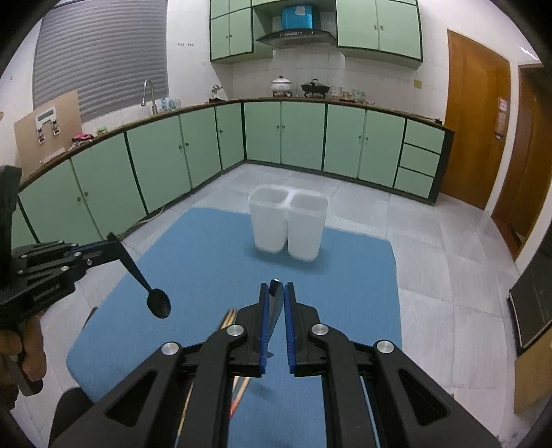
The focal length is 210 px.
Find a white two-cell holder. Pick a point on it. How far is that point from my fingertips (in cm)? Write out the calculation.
Where the fingertips would meet: at (277, 293), depth ≈ 12.9 cm
White two-cell holder: at (271, 215), depth ≈ 39.9 cm
Ahead = object depth − fingertip depth = 39.9 − 12.9 = 27.0 cm
Right of the fingertips ≈ -1.0 cm
Down from the fingertips ≈ -7.3 cm
Total distance = √(ahead² + right² + down²) = √(27.0² + (-1.0)² + (-7.3)²) = 28.0 cm
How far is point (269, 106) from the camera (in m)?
1.89
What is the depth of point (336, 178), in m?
2.04
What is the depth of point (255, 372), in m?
0.07
